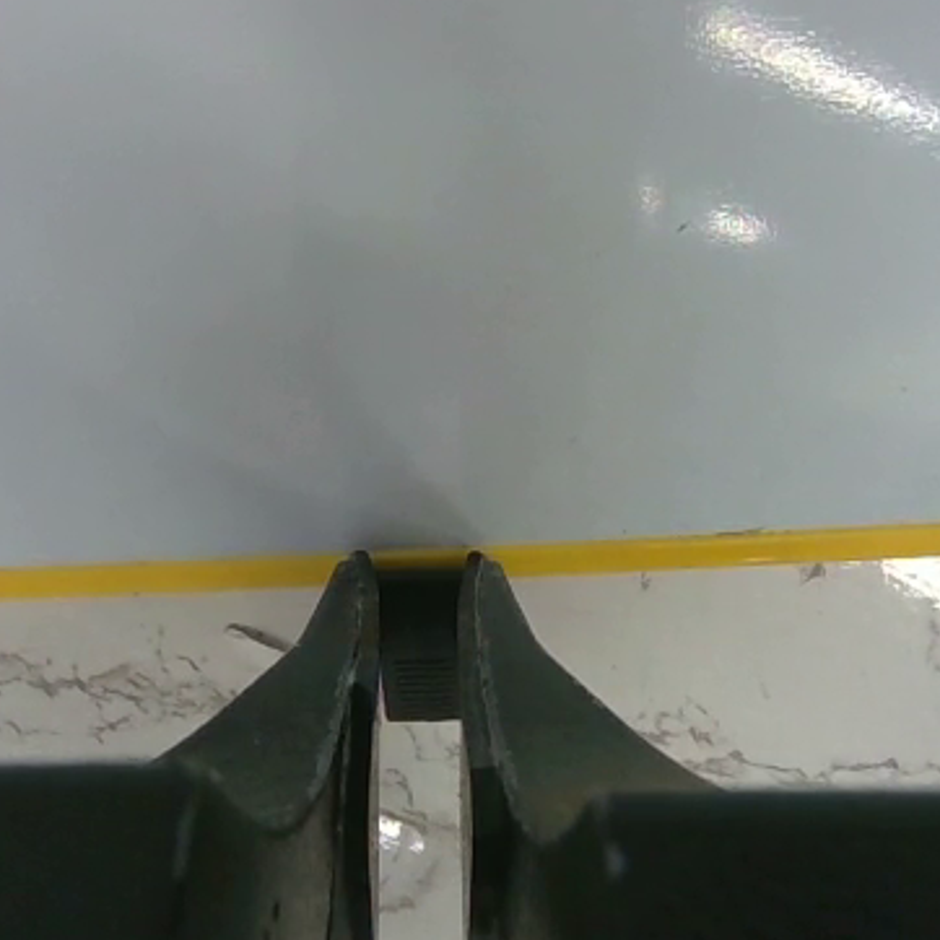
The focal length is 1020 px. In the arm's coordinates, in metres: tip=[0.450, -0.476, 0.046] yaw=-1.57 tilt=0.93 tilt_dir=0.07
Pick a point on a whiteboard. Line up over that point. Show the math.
Whiteboard: at (193, 196)
Where the gripper would land: (423, 588)
Gap right in the image: about -0.025 m
Gap up in the image: about 0.050 m
Image right, in the arm's axes = (cos(yaw), sin(yaw)) = (cos(-1.57), sin(-1.57)) = (0.001, -1.000)
Image up, in the arm's axes = (-sin(yaw), cos(yaw)) = (1.000, 0.001)
Move = gap right * image right + gap up * image up = -0.025 * (0.001, -1.000) + 0.050 * (1.000, 0.001) = (0.050, 0.025) m
Target = tip + move = (0.450, -0.476) + (0.050, 0.025) = (0.500, -0.451) m
Length of the move = sqrt(0.050^2 + 0.025^2) = 0.056 m
Lined up already (within 0.02 m)? 0.056 >= 0.02, so no
